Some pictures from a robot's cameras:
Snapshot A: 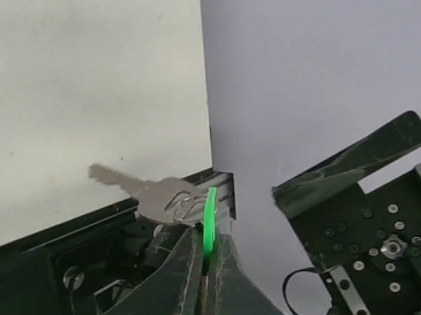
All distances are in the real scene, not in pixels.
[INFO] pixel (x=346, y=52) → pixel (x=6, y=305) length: 0.570 meters.
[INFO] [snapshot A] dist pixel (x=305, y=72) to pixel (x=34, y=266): 0.488 meters.
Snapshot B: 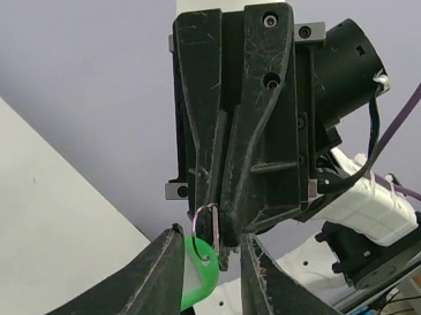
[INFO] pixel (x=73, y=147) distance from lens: 0.893 meters.
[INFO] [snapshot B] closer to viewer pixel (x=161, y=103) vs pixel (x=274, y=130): Pixel (x=274, y=130).
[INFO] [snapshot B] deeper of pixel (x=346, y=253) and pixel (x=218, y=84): Pixel (x=346, y=253).
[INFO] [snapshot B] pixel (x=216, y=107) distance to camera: 0.197 meters.
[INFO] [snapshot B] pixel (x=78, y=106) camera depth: 0.864 meters.
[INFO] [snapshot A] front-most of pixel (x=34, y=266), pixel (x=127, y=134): Pixel (x=34, y=266).
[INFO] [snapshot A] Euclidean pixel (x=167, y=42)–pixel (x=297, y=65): 0.208 meters.
